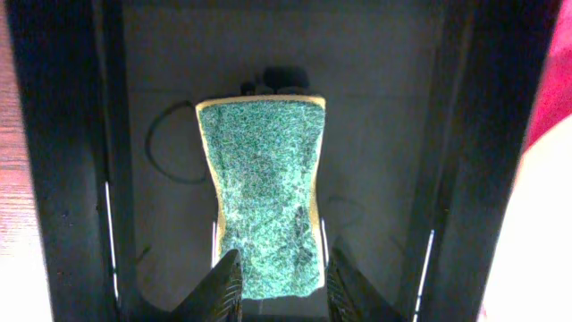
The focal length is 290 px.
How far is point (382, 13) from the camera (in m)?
0.134
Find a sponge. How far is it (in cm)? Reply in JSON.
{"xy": [261, 130], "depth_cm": 11.4}
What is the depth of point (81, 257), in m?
0.133
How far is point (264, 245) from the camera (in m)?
0.127
